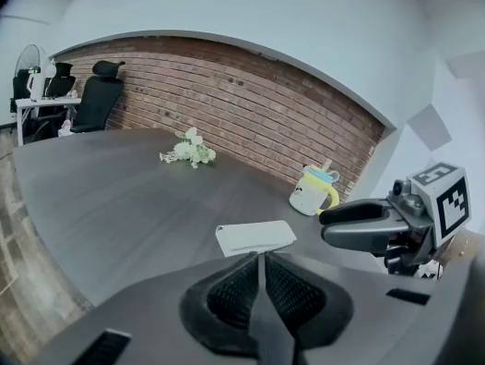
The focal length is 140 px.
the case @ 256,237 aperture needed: 5.3 cm
